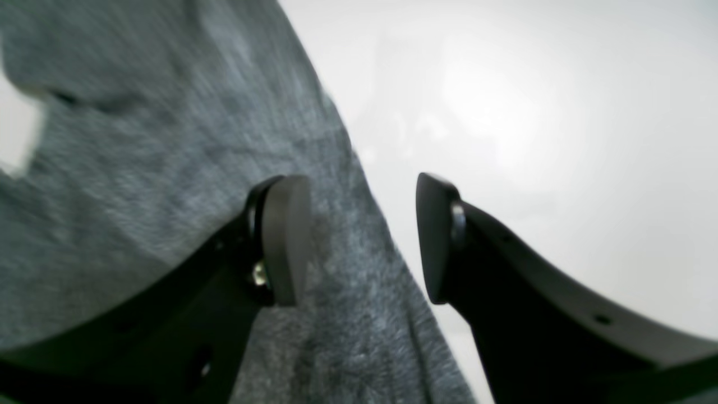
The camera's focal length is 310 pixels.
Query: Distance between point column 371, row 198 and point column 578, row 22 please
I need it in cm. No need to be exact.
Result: Looks like 15 centimetres.
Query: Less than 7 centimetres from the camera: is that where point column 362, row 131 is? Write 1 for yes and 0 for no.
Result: 0
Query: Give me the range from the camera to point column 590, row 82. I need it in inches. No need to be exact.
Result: Approximately 7 inches.
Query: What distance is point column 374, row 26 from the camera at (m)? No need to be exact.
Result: About 0.17 metres from the camera.
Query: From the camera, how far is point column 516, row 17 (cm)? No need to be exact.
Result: It's 17 centimetres away.
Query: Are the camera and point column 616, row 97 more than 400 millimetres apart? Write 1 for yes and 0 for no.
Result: 0
